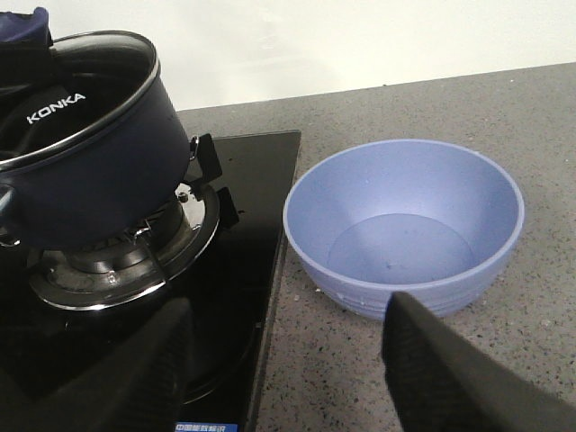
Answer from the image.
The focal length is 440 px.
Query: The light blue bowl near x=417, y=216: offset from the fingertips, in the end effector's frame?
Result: 108 millimeters right; 66 millimeters down; 243 millimeters forward
